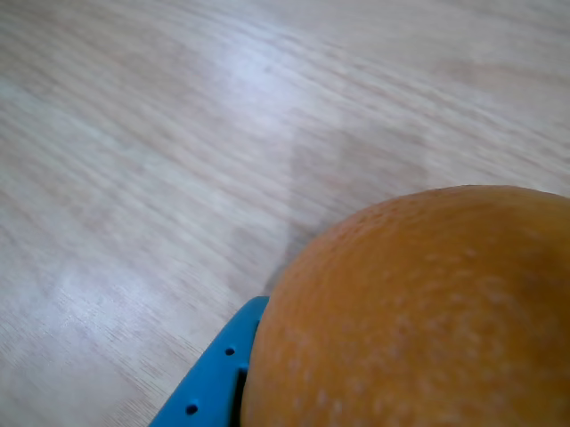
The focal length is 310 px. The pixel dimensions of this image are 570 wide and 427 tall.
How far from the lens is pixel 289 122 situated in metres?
0.157

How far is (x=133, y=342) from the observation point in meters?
0.146

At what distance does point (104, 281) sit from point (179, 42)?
13.6cm

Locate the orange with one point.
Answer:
(419, 310)

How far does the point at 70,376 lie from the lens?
0.147 meters

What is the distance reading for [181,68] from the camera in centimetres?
17.1

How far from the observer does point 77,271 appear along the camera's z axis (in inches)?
6.15

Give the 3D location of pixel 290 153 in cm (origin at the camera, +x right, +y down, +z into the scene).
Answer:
(1.5, -4.0, 15.4)

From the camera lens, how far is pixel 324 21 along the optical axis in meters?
0.165

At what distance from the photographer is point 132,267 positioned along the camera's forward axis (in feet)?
0.502

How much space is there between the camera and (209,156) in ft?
0.522

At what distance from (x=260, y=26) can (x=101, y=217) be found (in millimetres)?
134

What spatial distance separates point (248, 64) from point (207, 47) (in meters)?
0.026

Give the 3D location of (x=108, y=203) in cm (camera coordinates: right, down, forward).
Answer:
(-7.9, -1.6, 16.1)

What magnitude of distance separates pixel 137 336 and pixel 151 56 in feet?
0.496
